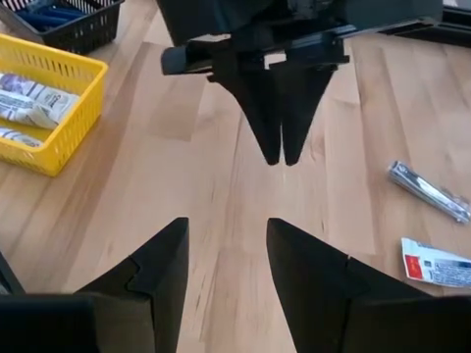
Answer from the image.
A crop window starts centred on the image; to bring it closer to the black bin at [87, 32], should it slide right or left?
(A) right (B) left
(B) left
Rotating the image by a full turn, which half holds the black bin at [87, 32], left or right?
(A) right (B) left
(B) left
